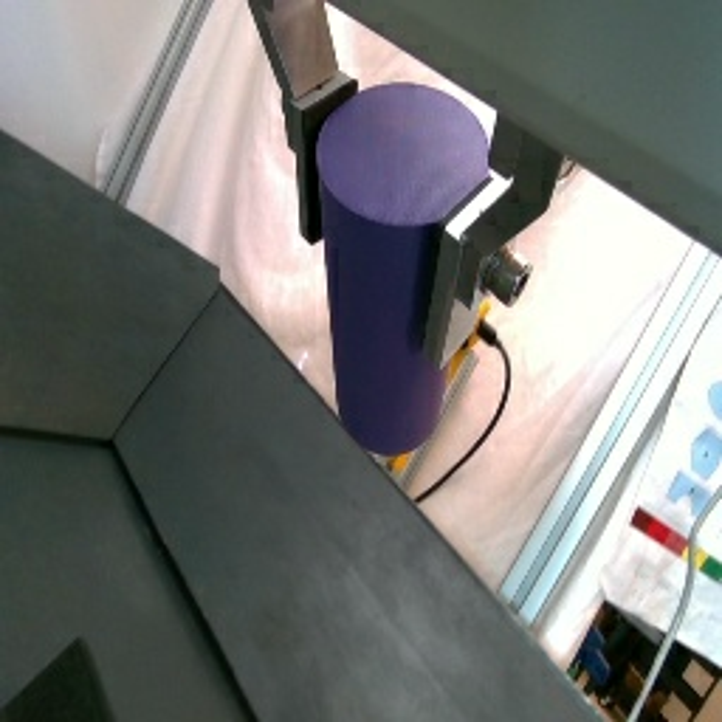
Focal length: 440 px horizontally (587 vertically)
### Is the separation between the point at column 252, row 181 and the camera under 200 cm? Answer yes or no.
Yes

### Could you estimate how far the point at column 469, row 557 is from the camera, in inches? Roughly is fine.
20 in

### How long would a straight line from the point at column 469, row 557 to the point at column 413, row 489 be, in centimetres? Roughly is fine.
9 cm

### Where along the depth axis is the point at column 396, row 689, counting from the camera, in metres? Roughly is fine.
0.35 m

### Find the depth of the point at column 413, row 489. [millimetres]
545 mm

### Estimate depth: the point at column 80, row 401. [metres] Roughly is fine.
0.44 m

